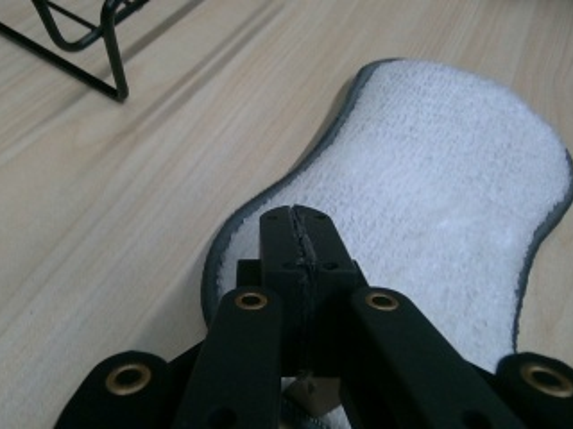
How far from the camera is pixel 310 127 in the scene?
0.17 m

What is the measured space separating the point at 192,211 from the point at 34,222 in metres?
0.05

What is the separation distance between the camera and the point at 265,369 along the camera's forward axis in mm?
56

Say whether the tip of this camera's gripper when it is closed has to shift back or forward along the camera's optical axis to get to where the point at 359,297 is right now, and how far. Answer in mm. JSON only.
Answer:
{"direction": "back", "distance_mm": 39}

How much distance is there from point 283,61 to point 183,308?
0.12 m

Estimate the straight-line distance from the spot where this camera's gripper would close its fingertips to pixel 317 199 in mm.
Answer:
22

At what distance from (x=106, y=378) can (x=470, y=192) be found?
14.0cm

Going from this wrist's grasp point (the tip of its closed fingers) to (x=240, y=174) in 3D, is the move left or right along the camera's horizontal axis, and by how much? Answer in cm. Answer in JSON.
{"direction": "left", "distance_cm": 1.9}

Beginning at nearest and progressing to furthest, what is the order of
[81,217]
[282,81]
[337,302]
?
[337,302] → [81,217] → [282,81]

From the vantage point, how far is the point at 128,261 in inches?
4.89

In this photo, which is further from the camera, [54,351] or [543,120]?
[543,120]

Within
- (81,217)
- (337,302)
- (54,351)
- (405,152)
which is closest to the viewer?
(337,302)

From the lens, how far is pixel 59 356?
107mm

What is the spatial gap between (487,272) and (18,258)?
15.6 centimetres

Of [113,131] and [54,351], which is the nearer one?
[54,351]

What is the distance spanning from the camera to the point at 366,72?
0.18 metres

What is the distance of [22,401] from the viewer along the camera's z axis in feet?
0.33

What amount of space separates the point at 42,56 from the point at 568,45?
11.17 inches

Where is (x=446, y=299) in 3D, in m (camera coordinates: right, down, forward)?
(0.051, 0.027, 0.128)

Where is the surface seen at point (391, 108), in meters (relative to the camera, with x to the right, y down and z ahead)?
(0.043, -0.045, 0.166)

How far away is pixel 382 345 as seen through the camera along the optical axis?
62mm

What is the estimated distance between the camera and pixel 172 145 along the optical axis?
150 millimetres

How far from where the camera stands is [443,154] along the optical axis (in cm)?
15.8

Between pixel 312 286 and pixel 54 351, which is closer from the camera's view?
pixel 312 286

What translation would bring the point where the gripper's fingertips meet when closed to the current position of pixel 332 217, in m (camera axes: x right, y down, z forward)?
(0.014, -0.007, 0.018)

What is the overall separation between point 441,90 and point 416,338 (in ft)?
0.47

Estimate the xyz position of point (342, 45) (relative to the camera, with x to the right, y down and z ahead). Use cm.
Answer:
(2.8, -8.6, 20.0)
